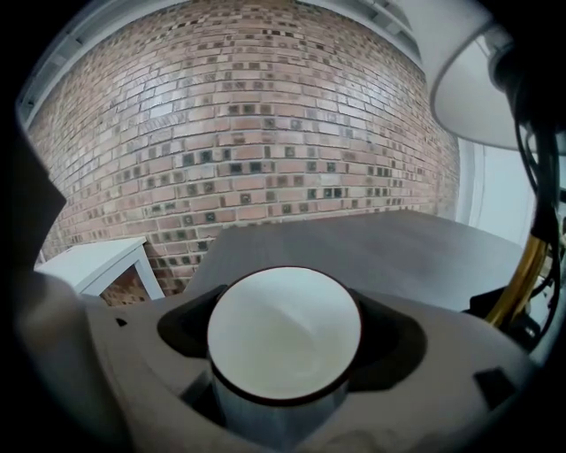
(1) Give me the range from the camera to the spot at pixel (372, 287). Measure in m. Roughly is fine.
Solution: The spot at pixel (372, 287) sits about 0.18 m away.
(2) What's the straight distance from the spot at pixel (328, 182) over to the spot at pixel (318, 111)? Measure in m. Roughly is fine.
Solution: Approximately 0.33 m.
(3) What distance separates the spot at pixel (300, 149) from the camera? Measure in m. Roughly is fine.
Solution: Roughly 0.51 m from the viewpoint.
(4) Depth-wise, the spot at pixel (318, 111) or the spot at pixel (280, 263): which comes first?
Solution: The spot at pixel (280, 263) is closest.
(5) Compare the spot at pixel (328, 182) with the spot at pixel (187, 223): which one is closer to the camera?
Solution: The closer one is the spot at pixel (187, 223).
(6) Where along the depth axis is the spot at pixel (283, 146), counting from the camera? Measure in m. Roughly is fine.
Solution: Looks like 0.49 m.
